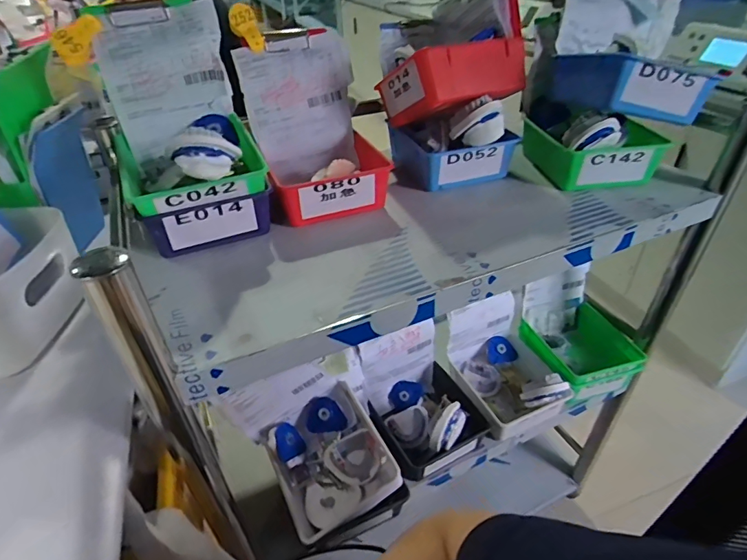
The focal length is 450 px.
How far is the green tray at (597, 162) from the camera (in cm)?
67.8
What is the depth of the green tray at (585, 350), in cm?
84.9
